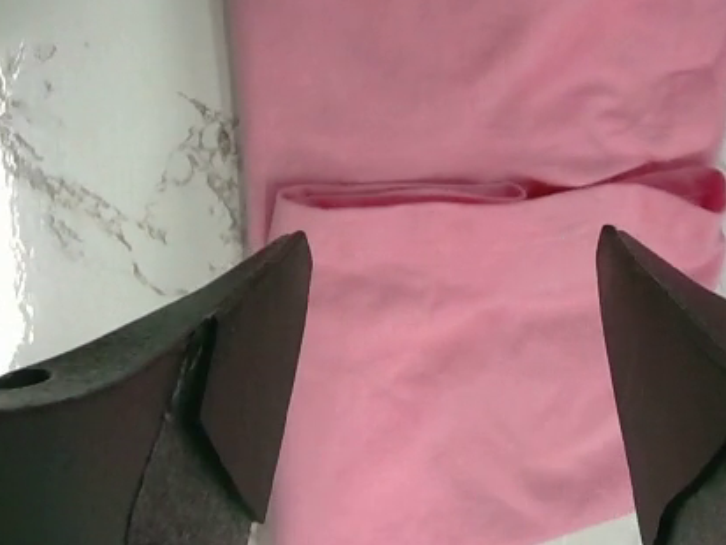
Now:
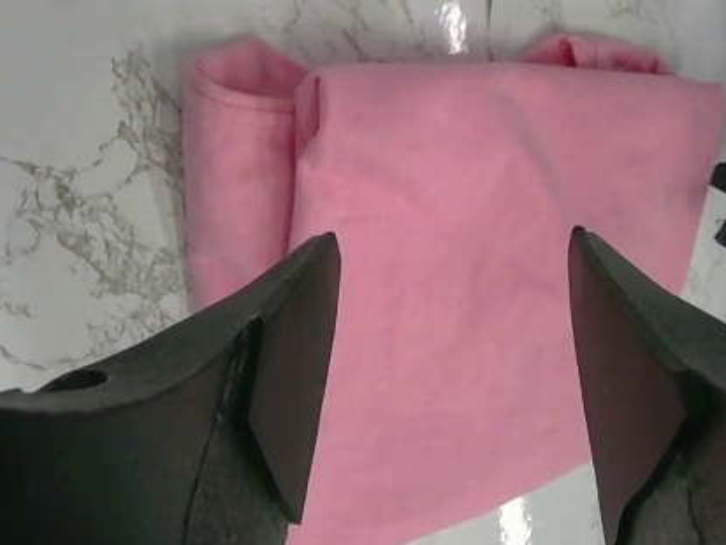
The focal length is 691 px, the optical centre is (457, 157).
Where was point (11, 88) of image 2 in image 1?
[206, 34]
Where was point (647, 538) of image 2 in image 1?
on the gripper
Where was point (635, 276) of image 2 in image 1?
on the gripper
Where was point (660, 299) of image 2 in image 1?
on the gripper
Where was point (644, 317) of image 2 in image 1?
on the gripper
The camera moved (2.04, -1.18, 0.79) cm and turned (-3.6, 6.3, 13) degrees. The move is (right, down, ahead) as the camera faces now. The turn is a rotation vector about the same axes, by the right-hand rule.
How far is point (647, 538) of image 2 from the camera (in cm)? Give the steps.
Same point in image 1: it moves with the camera, so can't triangulate
Depth by eye: about 8.5 cm
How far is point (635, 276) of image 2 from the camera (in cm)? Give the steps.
Same point in image 1: it moves with the camera, so can't triangulate
Depth by eye: about 11.0 cm
